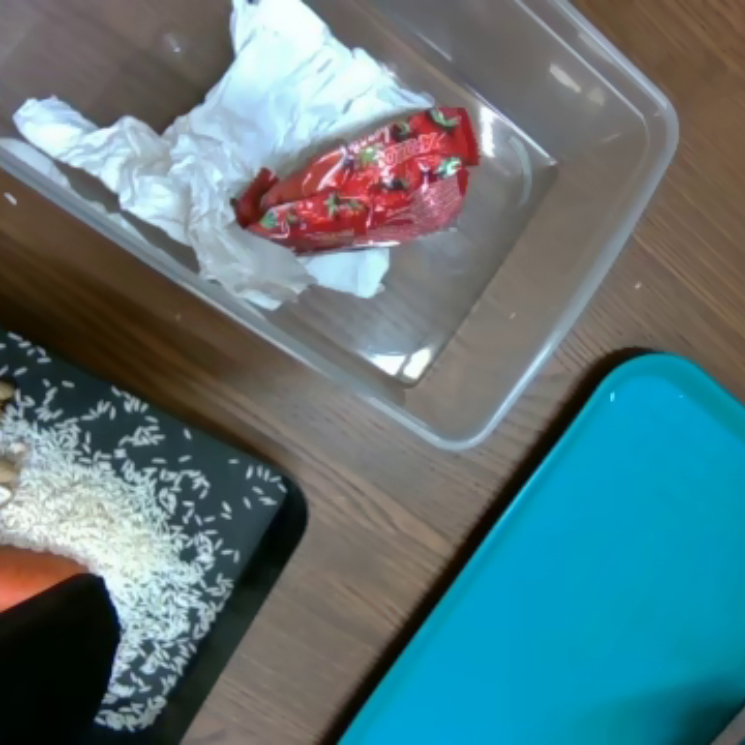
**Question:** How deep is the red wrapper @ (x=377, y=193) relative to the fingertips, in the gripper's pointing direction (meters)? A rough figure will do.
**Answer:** 0.24

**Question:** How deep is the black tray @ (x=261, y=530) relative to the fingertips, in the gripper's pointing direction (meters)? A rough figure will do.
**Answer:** 0.22

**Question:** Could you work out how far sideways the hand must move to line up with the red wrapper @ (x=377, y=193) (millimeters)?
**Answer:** 28 to the left

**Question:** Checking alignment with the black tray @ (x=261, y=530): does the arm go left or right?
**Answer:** left

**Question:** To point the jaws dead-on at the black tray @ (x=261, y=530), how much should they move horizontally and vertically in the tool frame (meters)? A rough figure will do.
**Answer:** 0.10 to the left; 0.17 down

